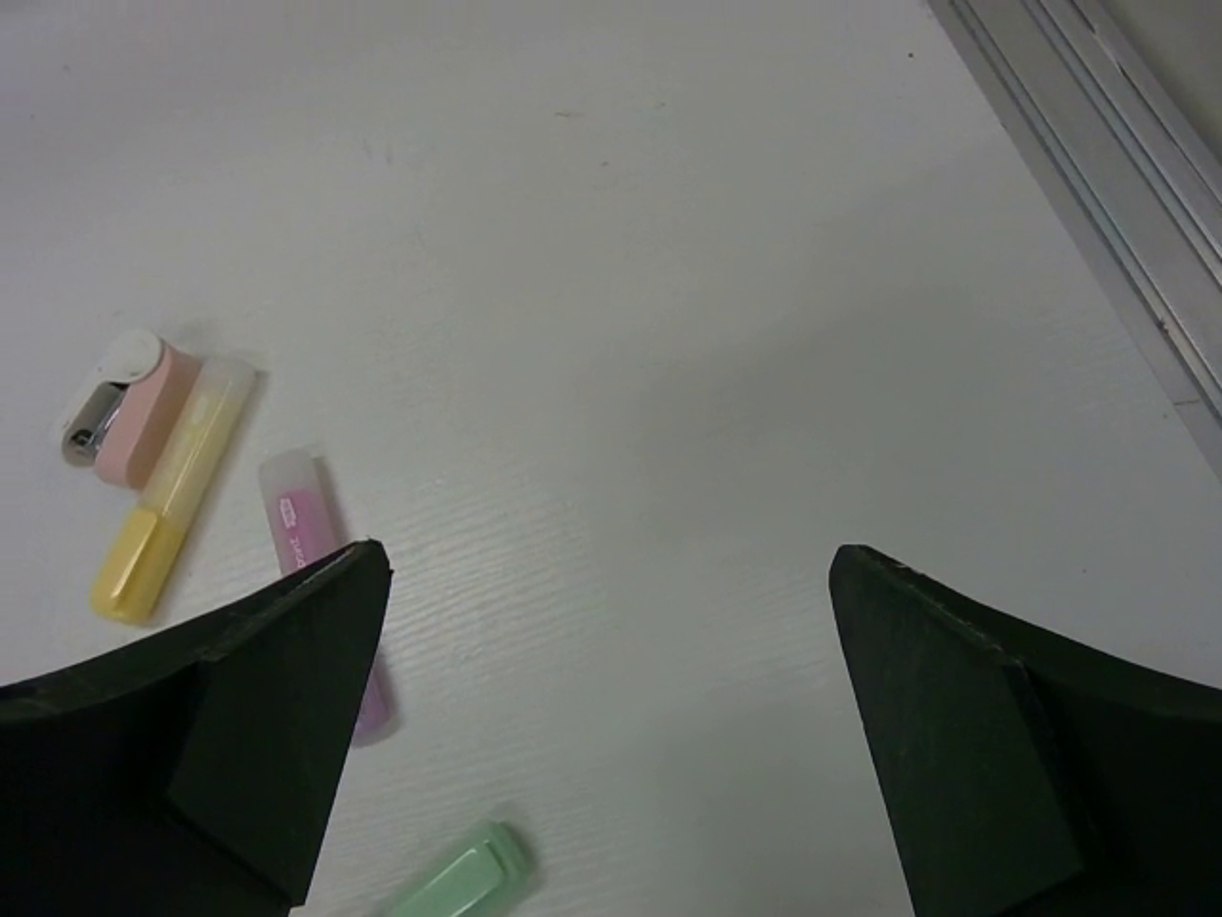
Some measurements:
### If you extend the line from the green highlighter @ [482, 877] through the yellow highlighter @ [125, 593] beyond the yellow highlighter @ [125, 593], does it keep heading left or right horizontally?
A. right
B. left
B

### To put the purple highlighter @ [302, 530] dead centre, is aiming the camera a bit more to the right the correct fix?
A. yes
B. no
B

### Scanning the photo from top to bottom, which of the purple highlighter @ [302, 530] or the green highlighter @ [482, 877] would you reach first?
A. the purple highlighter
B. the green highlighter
A

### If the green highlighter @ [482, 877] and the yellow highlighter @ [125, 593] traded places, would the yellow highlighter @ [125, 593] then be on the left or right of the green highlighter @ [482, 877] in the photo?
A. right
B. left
A

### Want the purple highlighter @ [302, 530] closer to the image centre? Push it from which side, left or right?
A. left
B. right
A

